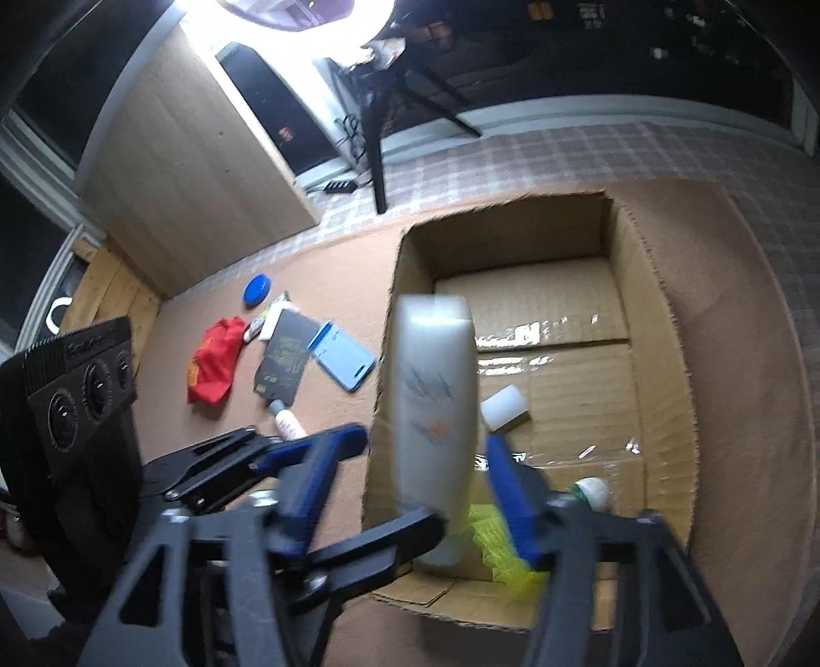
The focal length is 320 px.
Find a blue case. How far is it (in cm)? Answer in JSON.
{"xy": [341, 362], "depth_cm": 28.7}
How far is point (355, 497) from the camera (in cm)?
23.2
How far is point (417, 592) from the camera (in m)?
0.144
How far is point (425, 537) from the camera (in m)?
0.092
